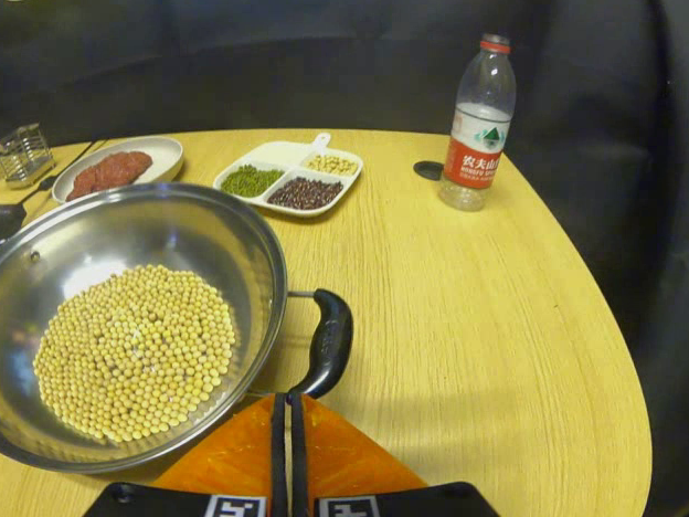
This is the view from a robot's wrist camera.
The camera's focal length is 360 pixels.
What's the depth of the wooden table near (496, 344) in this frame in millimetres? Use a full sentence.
The wooden table near (496, 344) is at a depth of 259 millimeters.
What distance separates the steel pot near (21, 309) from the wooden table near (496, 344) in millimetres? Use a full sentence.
In the real scene, the steel pot near (21, 309) and the wooden table near (496, 344) are separated by 406 millimeters, point to point.
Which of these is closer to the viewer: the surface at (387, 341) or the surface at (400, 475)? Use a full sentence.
From the camera's viewpoint, the closer of the surface at (387, 341) and the surface at (400, 475) is the surface at (400, 475).
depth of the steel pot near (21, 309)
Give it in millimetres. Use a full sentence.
From the viewpoint of this photo, the steel pot near (21, 309) is 212 millimeters away.
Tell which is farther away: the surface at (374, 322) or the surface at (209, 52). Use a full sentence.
For the surface at (374, 322) versus the surface at (209, 52), the deeper object is the surface at (209, 52).
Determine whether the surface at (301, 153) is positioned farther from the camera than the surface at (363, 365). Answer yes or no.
yes
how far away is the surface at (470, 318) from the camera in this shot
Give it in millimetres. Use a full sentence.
Relative to the camera, the surface at (470, 318) sits at a depth of 280 millimeters.
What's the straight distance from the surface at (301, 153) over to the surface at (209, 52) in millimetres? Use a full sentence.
Taking depth into account, the surface at (301, 153) and the surface at (209, 52) are 291 millimeters apart.
